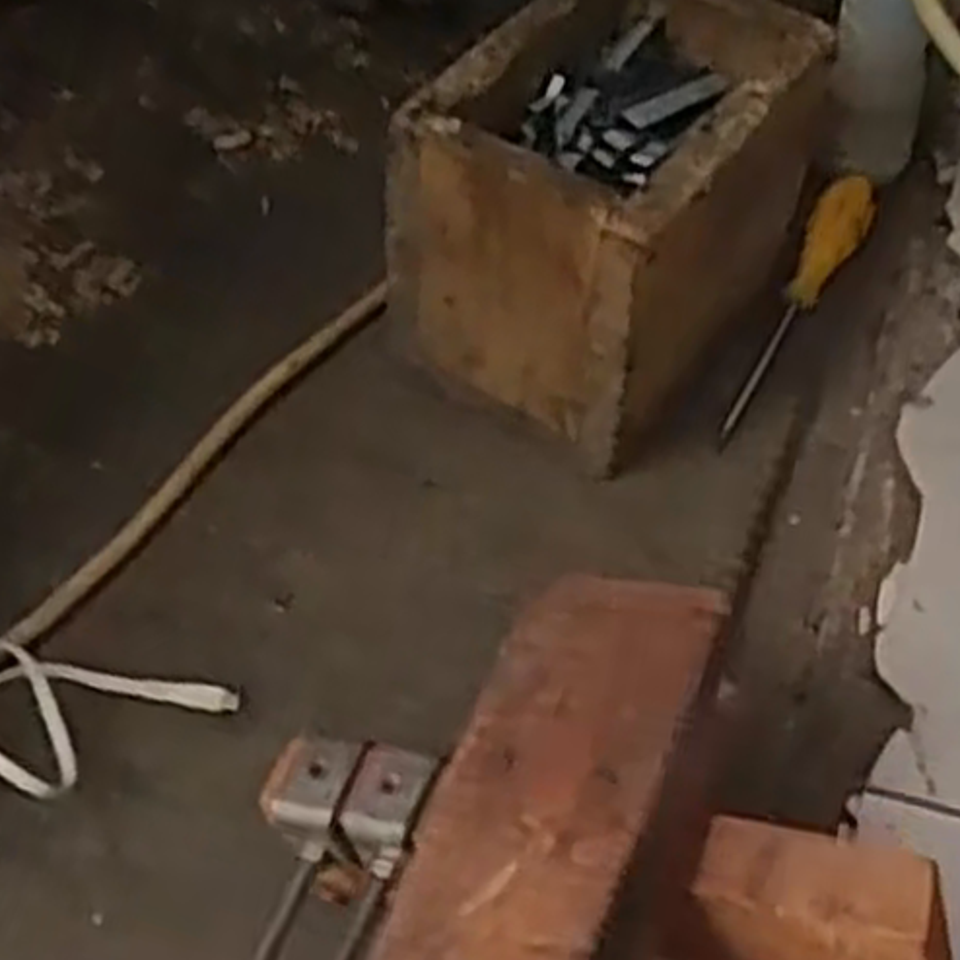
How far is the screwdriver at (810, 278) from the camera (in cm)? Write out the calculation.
Edges: (857, 174), (718, 448)
Physical span across the view ~ 17.1 cm
Span in the image = sqrt((857 - 718)**2 + (448 - 174)**2) = 307 px
Focal length ~ 1510 px
Distance = focal length * physical span / span in the image = 1510 * 17.1 / 307 = 84.1 cm
